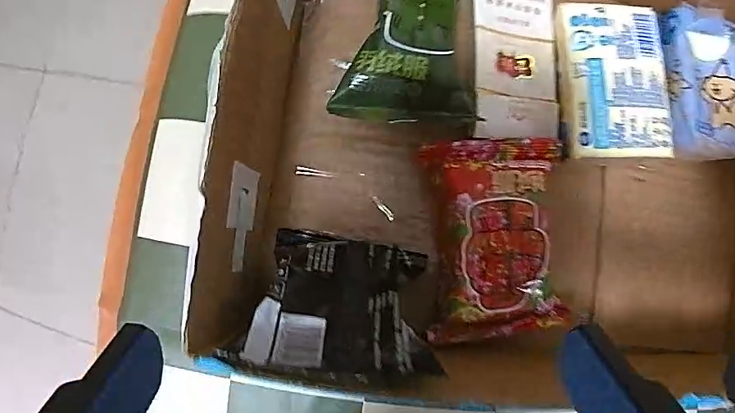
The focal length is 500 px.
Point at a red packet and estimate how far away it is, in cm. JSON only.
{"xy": [492, 240], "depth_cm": 25.9}
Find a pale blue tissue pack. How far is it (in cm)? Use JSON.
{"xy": [710, 84], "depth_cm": 27.8}
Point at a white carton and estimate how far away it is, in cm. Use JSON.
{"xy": [513, 52], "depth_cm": 29.5}
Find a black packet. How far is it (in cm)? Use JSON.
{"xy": [339, 310], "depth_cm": 21.6}
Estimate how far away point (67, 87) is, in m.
1.074
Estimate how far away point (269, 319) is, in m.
0.205
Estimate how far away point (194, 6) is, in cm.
31.6
